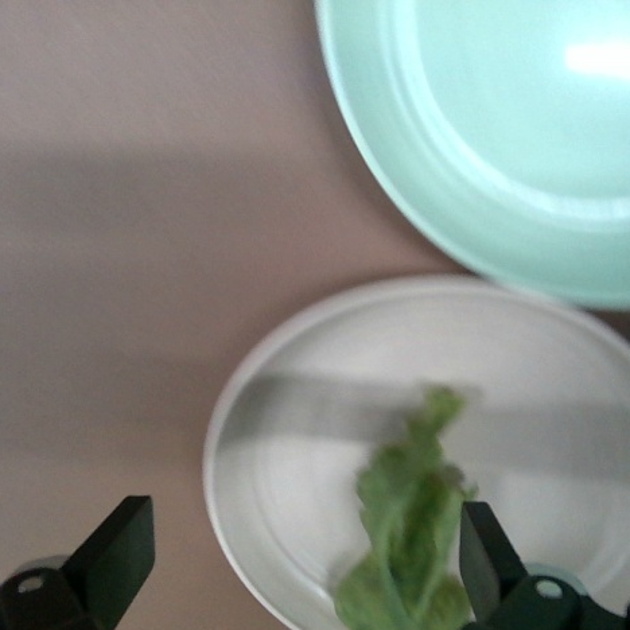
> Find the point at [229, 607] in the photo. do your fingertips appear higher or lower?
higher
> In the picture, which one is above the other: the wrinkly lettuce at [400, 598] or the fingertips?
the fingertips
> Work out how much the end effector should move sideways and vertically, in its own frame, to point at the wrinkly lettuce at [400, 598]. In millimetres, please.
34 to the right; 50 down
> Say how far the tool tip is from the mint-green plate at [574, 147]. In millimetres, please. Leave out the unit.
155
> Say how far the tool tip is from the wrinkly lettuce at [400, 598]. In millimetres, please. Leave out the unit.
73
